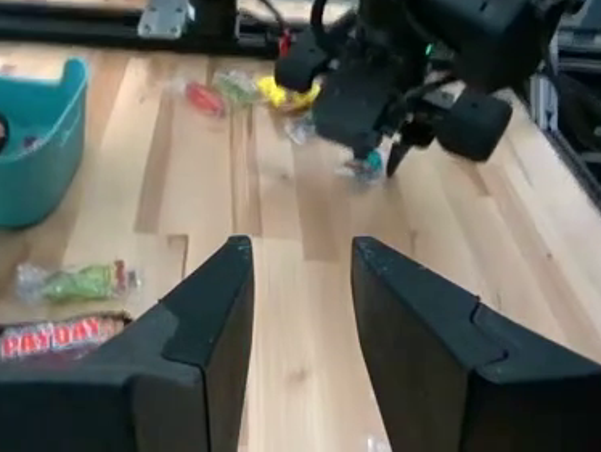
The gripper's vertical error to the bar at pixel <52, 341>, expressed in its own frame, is fourteen centimetres down.
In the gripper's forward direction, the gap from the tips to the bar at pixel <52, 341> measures fifteen centimetres.
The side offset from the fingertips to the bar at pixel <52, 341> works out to thirteen centimetres to the left.
